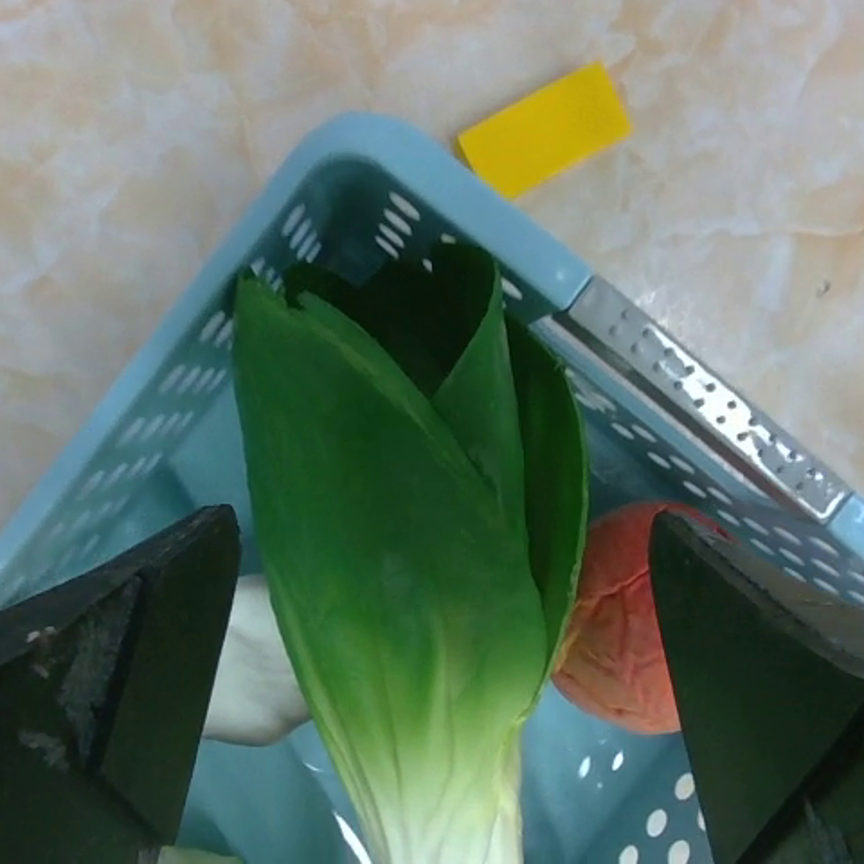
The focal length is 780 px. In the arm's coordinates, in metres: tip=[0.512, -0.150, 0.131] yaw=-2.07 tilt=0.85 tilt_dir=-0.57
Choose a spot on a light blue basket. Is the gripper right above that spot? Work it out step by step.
Light blue basket: at (369, 193)
Spot straight below the gripper: (433, 525)
Offset right in the image ≈ -0.013 m
Offset up in the image ≈ 0.074 m
Image right, in the arm's axes = (cos(yaw), sin(yaw)) = (cos(-2.07), sin(-2.07)) = (-0.479, -0.878)
Image up, in the arm's axes = (-sin(yaw), cos(yaw)) = (0.878, -0.479)
Move = offset right × image right + offset up × image up = -0.013 × (-0.479, -0.878) + 0.074 × (0.878, -0.479) = (0.071, -0.024) m
Target = tip + move = (0.512, -0.150) + (0.071, -0.024) = (0.583, -0.174) m
Length of the move = √(0.071² + (-0.024)²) = 0.075 m
Lined up (within 0.02 m)? 0.075 ≥ 0.02, so no
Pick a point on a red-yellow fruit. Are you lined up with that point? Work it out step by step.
Red-yellow fruit: at (612, 670)
Spot straight below the gripper: (433, 525)
Offset right in the image ≈ 0.052 m
Offset up in the image ≈ -0.045 m
Image right, in the arm's axes = (cos(yaw), sin(yaw)) = (cos(-2.07), sin(-2.07)) = (-0.479, -0.878)
Image up, in the arm's axes = (-sin(yaw), cos(yaw)) = (0.878, -0.479)
Move = offset right × image right + offset up × image up = 0.052 × (-0.479, -0.878) + (-0.045) × (0.878, -0.479) = (-0.064, -0.024) m
Target = tip + move = (0.512, -0.150) + (-0.064, -0.024) = (0.448, -0.174) m
Length of the move = √((-0.064)² + (-0.024)²) = 0.068 m
Lined up (within 0.02 m)? 0.068 ≥ 0.02, so no
